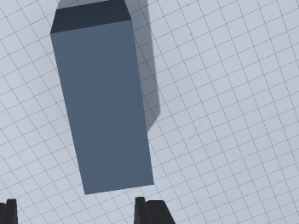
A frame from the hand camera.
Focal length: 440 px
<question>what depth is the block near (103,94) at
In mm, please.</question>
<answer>Somewhere near 188 mm.</answer>
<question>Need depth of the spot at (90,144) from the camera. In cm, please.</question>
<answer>Roughly 19.8 cm from the viewpoint.</answer>
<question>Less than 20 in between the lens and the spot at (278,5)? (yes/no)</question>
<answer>yes</answer>
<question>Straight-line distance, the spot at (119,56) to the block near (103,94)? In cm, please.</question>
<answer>Roughly 1.8 cm in a straight line.</answer>
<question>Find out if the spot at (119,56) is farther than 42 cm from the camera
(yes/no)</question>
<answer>no</answer>
